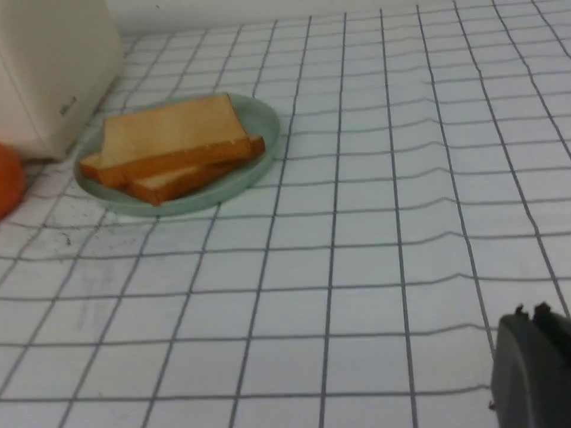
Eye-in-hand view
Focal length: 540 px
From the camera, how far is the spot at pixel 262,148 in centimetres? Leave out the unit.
47.4
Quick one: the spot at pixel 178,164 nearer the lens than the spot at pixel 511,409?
Nope
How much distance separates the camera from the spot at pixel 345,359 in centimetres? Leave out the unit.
30.5
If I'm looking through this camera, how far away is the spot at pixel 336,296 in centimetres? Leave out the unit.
34.3
